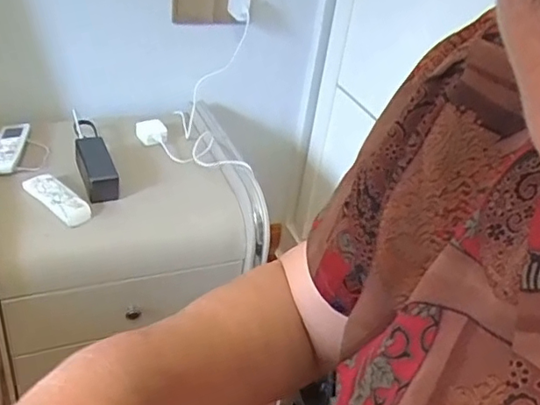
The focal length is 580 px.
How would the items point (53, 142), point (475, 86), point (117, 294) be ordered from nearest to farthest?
point (475, 86)
point (117, 294)
point (53, 142)

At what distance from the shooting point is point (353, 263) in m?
0.336

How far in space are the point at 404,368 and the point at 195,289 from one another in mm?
758

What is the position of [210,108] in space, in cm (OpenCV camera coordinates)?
(-12.0, -19.0, 115.9)

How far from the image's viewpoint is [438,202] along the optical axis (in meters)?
0.276

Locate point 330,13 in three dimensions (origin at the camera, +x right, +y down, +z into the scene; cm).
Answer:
(12.2, -38.4, 117.6)

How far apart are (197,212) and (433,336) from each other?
0.754 m

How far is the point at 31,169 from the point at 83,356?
80.2 cm

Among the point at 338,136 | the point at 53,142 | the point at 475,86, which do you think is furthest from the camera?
the point at 338,136

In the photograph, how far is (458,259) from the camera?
26.4 cm

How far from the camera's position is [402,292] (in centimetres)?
30.2

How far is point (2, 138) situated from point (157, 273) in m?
0.384

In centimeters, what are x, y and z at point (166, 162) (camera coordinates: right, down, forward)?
(-20.3, -7.8, 111.4)

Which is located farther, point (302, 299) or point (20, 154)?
point (20, 154)

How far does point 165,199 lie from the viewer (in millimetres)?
988

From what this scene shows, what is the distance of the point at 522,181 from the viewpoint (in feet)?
0.812

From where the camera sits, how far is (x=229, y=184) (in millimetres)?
1024

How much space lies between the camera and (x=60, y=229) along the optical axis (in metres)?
0.903

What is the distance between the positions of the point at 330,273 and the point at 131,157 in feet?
2.625

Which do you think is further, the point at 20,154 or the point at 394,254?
the point at 20,154

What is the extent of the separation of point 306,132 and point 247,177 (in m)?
0.423

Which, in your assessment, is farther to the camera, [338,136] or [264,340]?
[338,136]

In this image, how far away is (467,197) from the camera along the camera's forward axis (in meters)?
0.273
